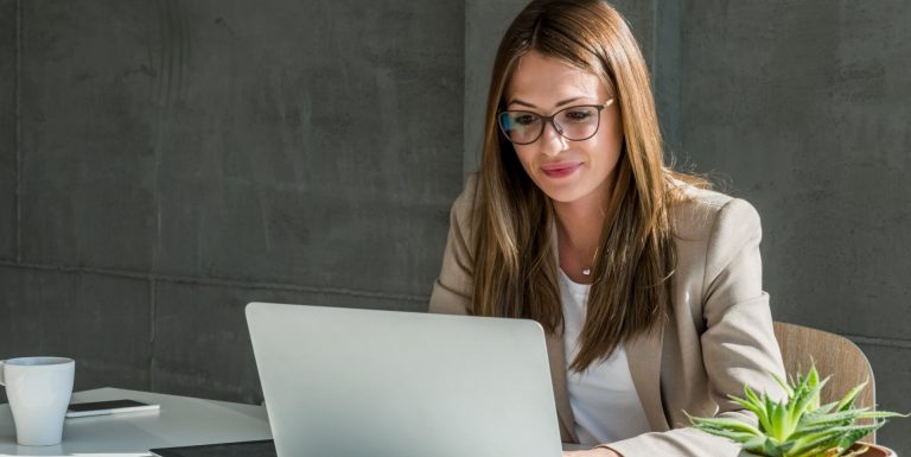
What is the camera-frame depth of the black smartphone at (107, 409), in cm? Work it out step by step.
Edges: (66, 411), (158, 404)
Physical span across the line of sight ≈ 11.1 cm
Apparent span = sqrt((158 - 66)^2 + (411 - 404)^2) = 92 px
Focal length ≈ 2010 px
Distance from the camera = focal length * physical span / apparent span = 2010 * 11.1 / 92 = 242.5 cm
